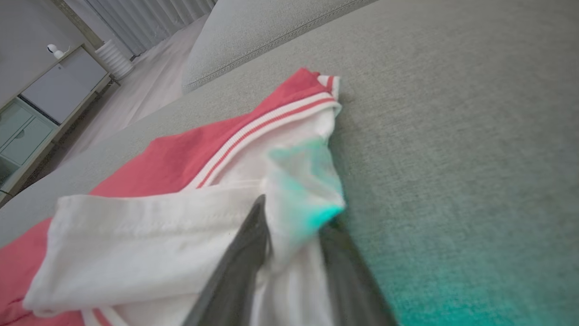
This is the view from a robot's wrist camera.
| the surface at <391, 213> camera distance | 8.5 cm |
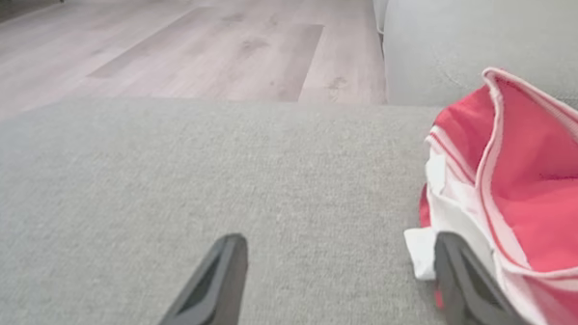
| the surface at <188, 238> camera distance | 24.6 cm |
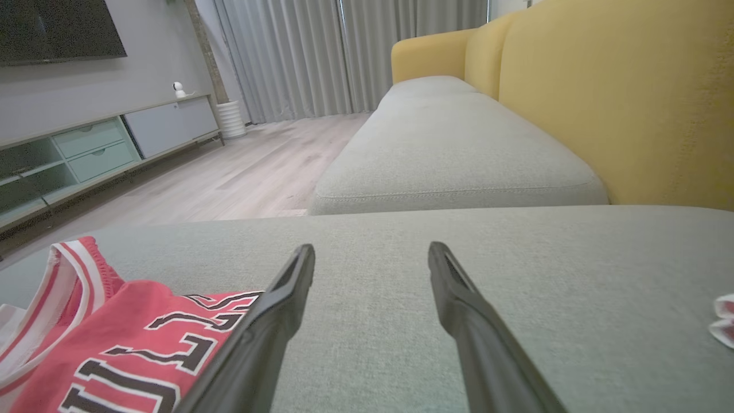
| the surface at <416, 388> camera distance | 16.1 cm |
